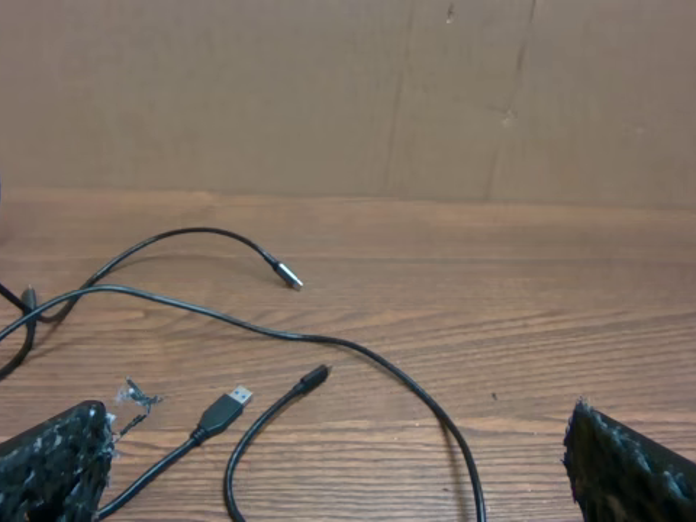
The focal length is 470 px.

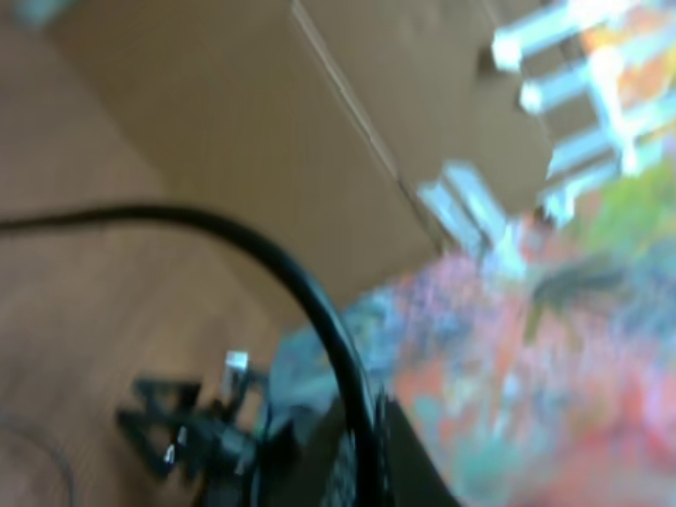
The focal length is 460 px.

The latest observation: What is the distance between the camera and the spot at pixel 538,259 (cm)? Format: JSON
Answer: {"result_cm": 103.1}
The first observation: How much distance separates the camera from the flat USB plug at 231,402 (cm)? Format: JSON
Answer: {"result_cm": 30.3}
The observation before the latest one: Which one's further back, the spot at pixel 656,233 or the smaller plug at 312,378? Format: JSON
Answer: {"result": "spot at pixel 656,233"}
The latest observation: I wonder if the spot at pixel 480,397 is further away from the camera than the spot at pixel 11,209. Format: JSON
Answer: {"result": true}
